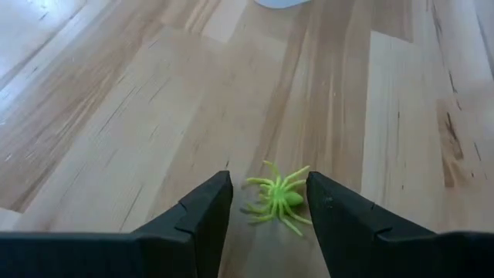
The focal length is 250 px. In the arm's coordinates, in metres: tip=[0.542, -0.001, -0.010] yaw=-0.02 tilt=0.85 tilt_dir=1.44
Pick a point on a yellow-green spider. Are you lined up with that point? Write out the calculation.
Yellow-green spider: pixel (276, 201)
Going straight down, the gripper lands at: (269, 187)
Error right in the image ≈ 0.003 m
Error up in the image ≈ -0.006 m
Image right, in the arm's axes = (cos(yaw), sin(yaw)) = (cos(-0.02), sin(-0.02)) = (1.000, -0.020)
Image up, in the arm's axes = (-sin(yaw), cos(yaw)) = (0.020, 1.000)
Move = error right * image right + error up * image up = 0.003 * (1.000, -0.020) + (-0.006) * (0.020, 1.000) = (0.003, -0.006) m
Goal = tip + move = (0.542, -0.001) + (0.003, -0.006) = (0.545, -0.007) m
Distance to move = sqrt(0.003^2 + (-0.006)^2) = 0.007 m
Lined up (within 0.02 m)? 0.007 < 0.02, so yes
